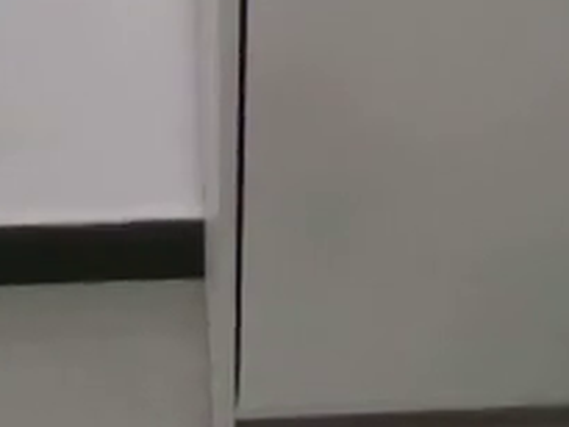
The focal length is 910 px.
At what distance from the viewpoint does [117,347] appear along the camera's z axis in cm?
69.0

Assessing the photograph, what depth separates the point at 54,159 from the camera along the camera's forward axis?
0.666 meters

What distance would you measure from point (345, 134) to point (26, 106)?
1.060 ft

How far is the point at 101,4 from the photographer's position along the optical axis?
59.6cm

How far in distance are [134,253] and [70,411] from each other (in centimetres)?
13.9

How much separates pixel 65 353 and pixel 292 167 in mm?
353

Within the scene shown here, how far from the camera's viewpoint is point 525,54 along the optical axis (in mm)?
382

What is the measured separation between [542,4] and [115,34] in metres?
0.330

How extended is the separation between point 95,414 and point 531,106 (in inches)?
15.64

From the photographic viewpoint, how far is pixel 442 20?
0.367 meters

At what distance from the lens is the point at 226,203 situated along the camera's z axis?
1.352ft

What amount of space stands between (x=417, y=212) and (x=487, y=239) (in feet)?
0.141

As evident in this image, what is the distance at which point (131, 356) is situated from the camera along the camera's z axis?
0.687 metres

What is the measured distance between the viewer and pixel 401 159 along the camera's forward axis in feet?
1.343

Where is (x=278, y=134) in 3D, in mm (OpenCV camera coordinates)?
(-4, -34, 389)

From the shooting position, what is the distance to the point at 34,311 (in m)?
0.707

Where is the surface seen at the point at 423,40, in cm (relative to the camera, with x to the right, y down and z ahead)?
(5.4, -7.0, 37.1)

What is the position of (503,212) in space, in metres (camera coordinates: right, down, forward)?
(0.102, -0.001, 0.439)
